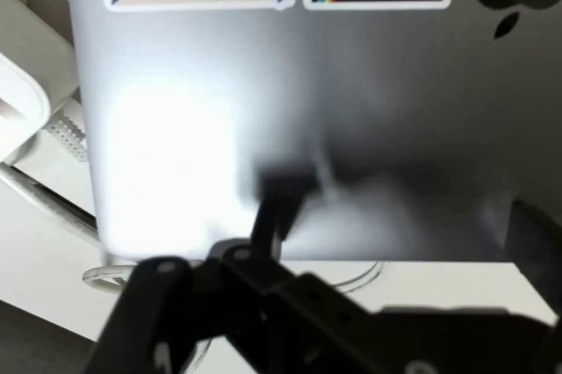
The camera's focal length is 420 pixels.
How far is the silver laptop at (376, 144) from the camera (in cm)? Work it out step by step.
Real span: about 9.0 cm
Edges: (376, 10), (376, 259)
Span in pixels = 259 - 10 = 249 px
Depth = focal length * real span / span in pixels = 420 * 9.0 / 249 = 15.2 cm
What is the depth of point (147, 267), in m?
0.105
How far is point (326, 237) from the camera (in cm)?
16.1
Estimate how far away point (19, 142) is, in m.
0.217
